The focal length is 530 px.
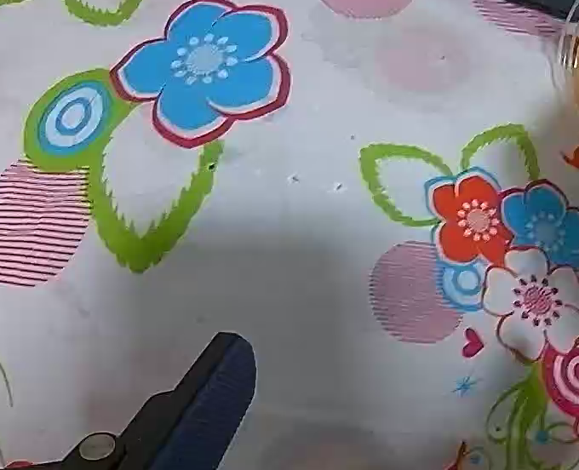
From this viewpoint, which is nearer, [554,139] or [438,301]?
[438,301]

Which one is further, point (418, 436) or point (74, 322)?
point (74, 322)

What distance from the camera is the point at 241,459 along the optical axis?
0.507 feet

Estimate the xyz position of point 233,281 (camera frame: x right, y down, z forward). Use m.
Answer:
(-0.020, 0.016, 0.183)

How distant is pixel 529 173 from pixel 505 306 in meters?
0.062

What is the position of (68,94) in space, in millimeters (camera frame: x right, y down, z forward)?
(-109, -62, 228)

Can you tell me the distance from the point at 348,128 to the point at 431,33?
75 millimetres

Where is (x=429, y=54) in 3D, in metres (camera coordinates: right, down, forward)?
(0.064, -0.086, 0.231)

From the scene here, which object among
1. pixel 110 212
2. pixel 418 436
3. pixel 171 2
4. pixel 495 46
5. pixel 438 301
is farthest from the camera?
pixel 171 2

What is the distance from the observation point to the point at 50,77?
0.770ft

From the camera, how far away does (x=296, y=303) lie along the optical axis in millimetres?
178

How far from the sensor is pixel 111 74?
9.12 inches

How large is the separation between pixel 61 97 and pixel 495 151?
0.200 m

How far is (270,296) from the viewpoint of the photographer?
180mm

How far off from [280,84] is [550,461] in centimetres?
18.4

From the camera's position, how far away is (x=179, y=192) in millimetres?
201

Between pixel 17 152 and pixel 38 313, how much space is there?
7.8 centimetres

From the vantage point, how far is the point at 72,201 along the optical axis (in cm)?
20.0

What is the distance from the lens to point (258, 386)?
16.5 cm

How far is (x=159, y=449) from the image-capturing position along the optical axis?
0.274ft

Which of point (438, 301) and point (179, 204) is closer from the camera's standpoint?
point (438, 301)

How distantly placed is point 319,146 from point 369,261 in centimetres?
5.4

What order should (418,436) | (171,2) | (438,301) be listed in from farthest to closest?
(171,2), (438,301), (418,436)
